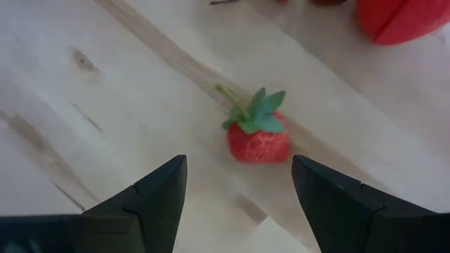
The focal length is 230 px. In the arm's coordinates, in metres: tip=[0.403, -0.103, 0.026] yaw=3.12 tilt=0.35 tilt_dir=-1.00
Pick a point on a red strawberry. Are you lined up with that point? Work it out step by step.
Red strawberry: pixel (258, 143)
Going straight down, the gripper lands at: (246, 162)
Error right in the picture ≈ 0.006 m
Error up in the picture ≈ 0.010 m
Picture right, in the arm's axes = (cos(yaw), sin(yaw)) = (cos(3.12), sin(3.12)) = (-1.000, 0.022)
Picture up, in the arm's axes = (-sin(yaw), cos(yaw)) = (-0.022, -1.000)
Move = error right × picture right + error up × picture up = 0.006 × (-1.000, 0.022) + 0.010 × (-0.022, -1.000) = (-0.006, -0.010) m
Goal = tip + move = (0.403, -0.103) + (-0.006, -0.010) = (0.397, -0.113) m
Length of the move = √((-0.006)² + (-0.010)²) = 0.012 m
Lined up (within 0.02 m)? 0.012 < 0.02, so yes
